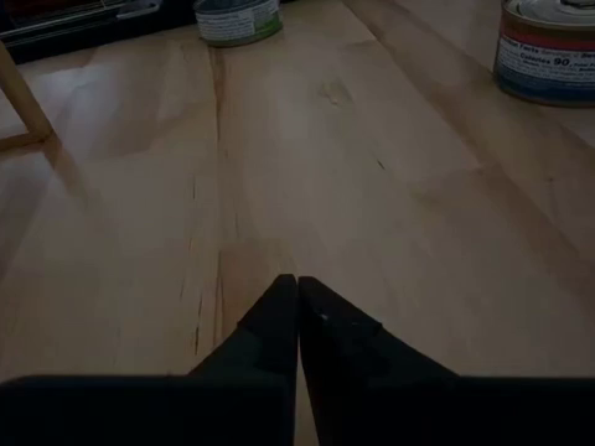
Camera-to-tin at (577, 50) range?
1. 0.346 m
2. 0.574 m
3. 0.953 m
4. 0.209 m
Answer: 4.
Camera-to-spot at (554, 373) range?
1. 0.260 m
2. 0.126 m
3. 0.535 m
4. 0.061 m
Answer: 2.
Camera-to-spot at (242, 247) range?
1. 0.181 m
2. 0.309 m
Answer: 1.
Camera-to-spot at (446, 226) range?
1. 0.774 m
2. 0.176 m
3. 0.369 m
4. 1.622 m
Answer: 2.
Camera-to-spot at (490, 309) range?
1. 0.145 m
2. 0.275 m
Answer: 1.
